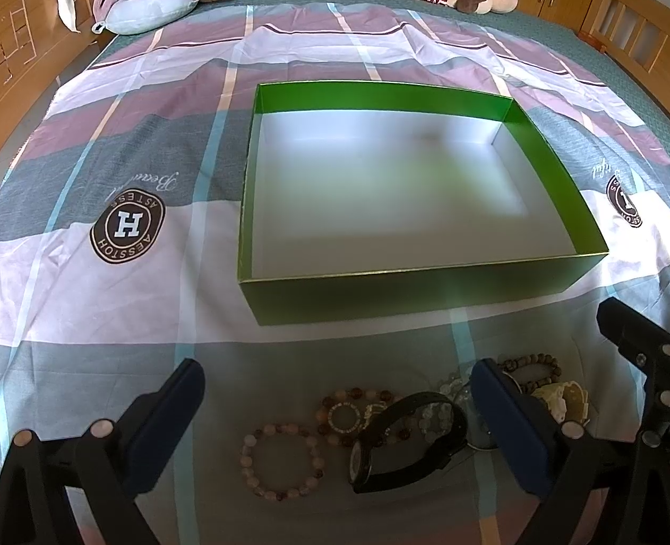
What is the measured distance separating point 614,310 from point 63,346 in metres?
0.374

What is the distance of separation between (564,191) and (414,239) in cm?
15.3

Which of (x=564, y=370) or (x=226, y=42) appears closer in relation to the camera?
(x=564, y=370)

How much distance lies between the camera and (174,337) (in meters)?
0.220

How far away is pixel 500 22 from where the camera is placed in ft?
2.250

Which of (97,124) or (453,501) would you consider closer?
(453,501)

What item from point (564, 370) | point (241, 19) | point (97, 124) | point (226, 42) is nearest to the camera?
point (564, 370)

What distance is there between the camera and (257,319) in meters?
0.216

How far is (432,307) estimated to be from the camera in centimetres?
23.6

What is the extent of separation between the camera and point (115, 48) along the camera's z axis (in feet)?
1.623

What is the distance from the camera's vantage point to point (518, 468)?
0.066 metres

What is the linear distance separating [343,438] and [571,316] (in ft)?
0.760

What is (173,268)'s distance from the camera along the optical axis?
247 millimetres

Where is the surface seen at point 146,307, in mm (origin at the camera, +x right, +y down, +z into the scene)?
(-150, 28, 229)

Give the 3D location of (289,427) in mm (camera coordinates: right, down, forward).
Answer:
(-30, 102, 197)

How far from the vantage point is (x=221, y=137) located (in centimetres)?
32.4

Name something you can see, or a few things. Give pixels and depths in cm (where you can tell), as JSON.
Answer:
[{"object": "pink bead bracelet", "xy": [281, 461]}, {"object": "black watch", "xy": [408, 442], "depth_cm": 19.5}, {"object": "brown bead bracelet", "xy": [532, 360]}, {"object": "cream watch", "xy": [566, 400]}, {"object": "green box", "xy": [406, 290], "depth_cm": 19.7}]

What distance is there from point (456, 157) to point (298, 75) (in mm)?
248
